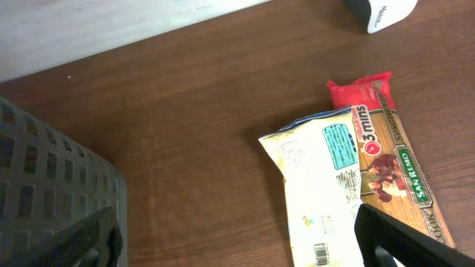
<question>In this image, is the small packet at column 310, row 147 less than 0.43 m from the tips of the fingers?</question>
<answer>Yes</answer>
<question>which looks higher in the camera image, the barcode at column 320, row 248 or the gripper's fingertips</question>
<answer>The gripper's fingertips are higher in the camera image.</answer>
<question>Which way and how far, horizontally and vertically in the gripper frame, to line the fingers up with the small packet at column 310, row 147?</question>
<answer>Go 9.8 cm to the right and 8.8 cm down.</answer>
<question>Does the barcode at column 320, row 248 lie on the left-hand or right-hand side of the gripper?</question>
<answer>Right, no doubt.</answer>
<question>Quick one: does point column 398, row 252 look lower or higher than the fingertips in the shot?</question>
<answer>Point column 398, row 252 is lower in the shot.</answer>
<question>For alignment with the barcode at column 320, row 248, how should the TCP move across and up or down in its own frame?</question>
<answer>The alignment correction needed for the barcode at column 320, row 248 in gripper coordinates is 10.6 cm to the right and 19.2 cm down.</answer>
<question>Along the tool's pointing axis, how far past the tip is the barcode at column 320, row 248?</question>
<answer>About 13.9 cm.</answer>
